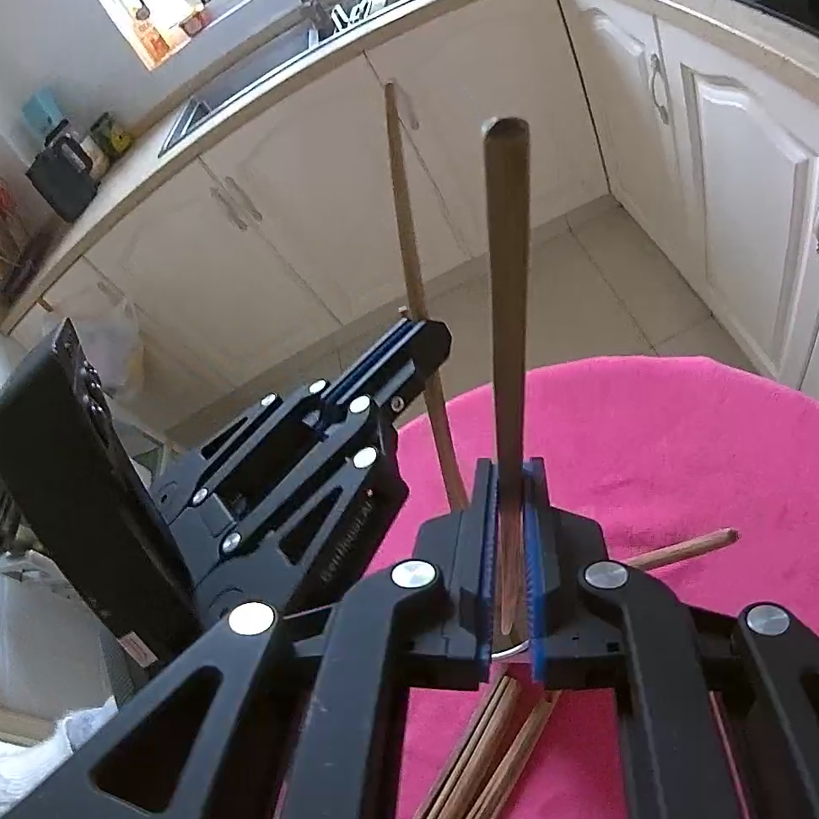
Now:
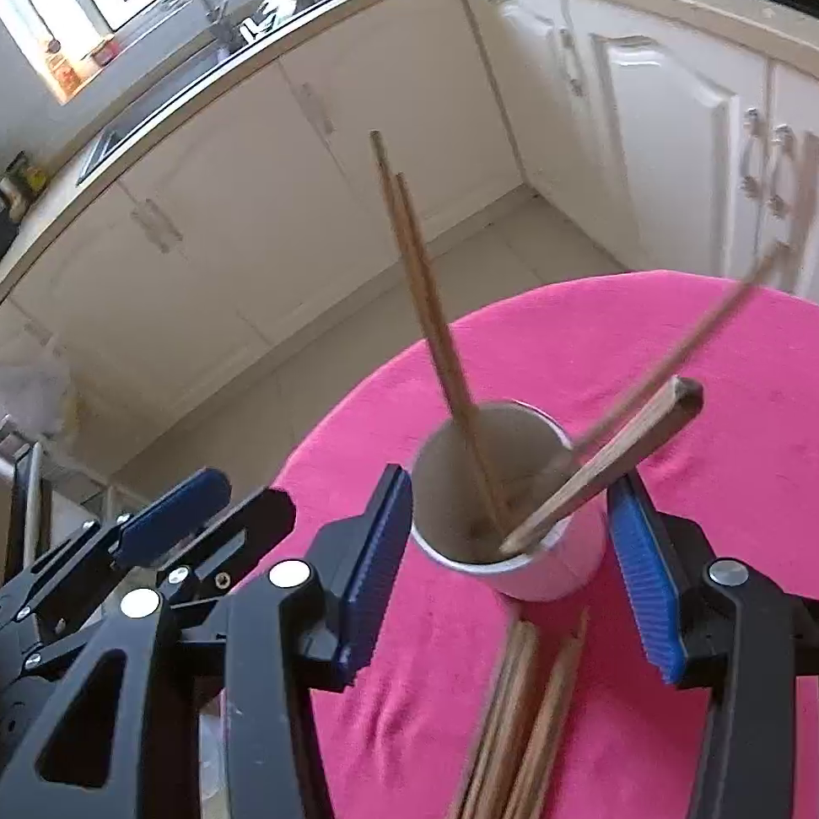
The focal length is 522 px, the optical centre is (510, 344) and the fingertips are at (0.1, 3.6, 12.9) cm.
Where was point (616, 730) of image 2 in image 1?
[566, 782]
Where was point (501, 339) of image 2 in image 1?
[534, 407]
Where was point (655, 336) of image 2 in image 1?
[683, 432]
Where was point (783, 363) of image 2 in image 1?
[798, 482]
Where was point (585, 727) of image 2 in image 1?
[540, 774]
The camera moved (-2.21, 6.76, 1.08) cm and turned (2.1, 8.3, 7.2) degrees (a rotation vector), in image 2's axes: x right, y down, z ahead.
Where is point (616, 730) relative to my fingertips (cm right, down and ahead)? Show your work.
Same point in image 1: (566, 782)
Lens distortion: too large to triangulate
Estimated depth ≈ 22.0 cm
Right of the camera ≈ 5.7 cm
Down from the camera ≈ 20.8 cm
From the fingertips = (right, down, depth) - fingertips = (5.7, 20.8, 22.0) - (0.1, 3.6, 12.9) = (5.6, 17.2, 9.1) cm
Is that point where the fingertips would close? no
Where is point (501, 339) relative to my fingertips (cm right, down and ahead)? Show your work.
Same point in image 1: (534, 407)
Lens distortion: small
Corrected for the turn = (534, 407) rotated by (-2.1, -8.3, -7.2) degrees = (467, 428)
Parallax in y = 428 - 339 = 89 px
Pixels from centre = 428 - 344 = 84 px
Depth = (focal length · move down - pixels from centre · move ahead) / parallax = (522 · 6.76 - 84 · 1.08) / 89 = (3528.72 - 90.72) / 89 = 3438 / 89 = 38.6 cm
Right of the camera = (x - centre x) · depth / focal length = (501 - 510) · 38.6 / 522 = -0.7 cm
Down from the camera = (y - centre y) · depth / focal length = (339 - 344) · 38.6 / 522 = -0.4 cm
From the fingertips = (right, down, depth) - fingertips = (-0.7, -0.4, 38.6) - (0.1, 3.6, 12.9) = (-0.8, -4.0, 25.7) cm
Is that point where the fingertips would close? no
